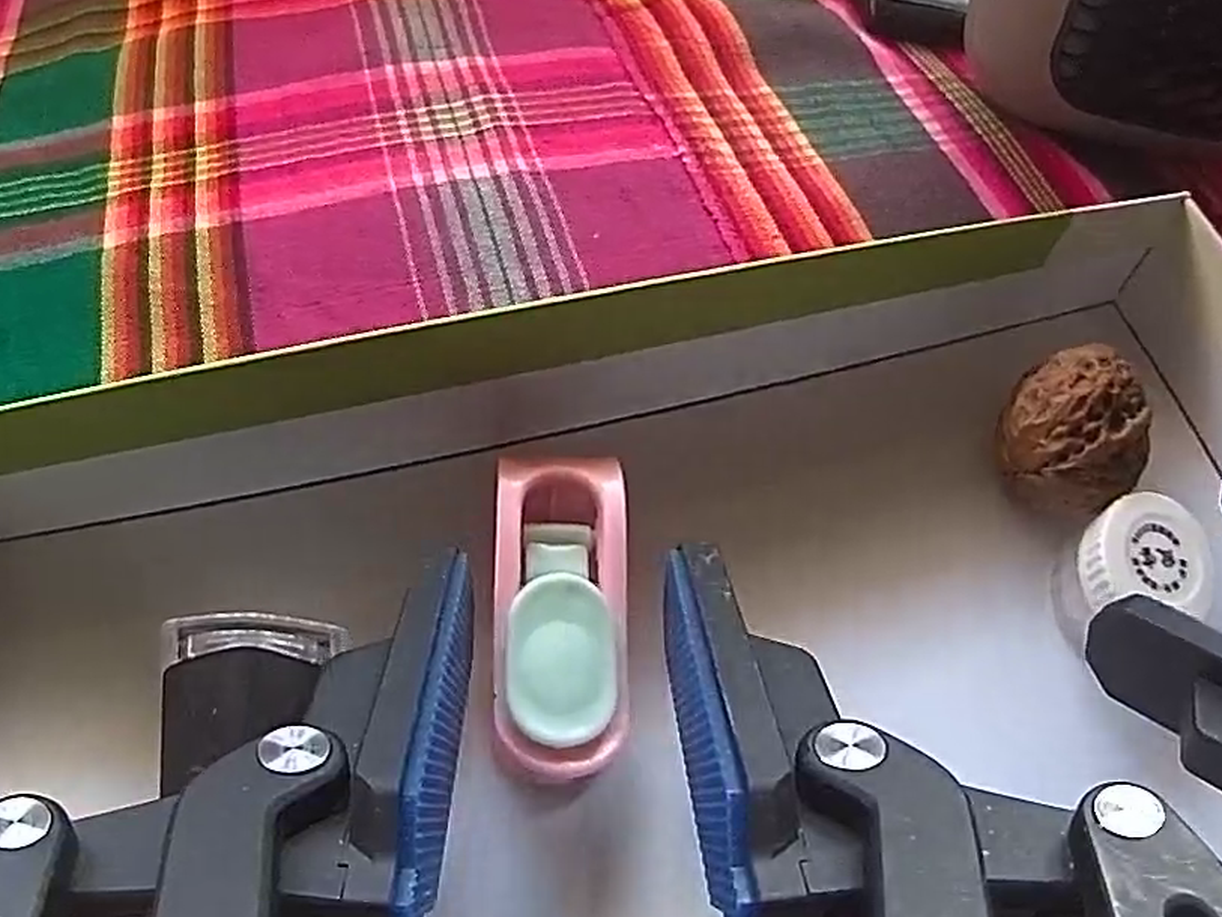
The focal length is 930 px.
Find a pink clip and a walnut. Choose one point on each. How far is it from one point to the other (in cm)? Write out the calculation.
Pink clip: at (577, 496), depth ≈ 12.8 cm
Walnut: at (1078, 415), depth ≈ 13.7 cm
Offset across the image ≈ 8.4 cm
Depth offset = 13.7 - 12.8 = 0.9 cm
Distance = sqrt(offset across the image^2 + depth offset^2) = sqrt(8.4^2 + 0.9^2) = 8.4 cm
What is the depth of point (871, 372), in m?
0.167
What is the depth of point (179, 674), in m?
0.106
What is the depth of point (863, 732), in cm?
8.0
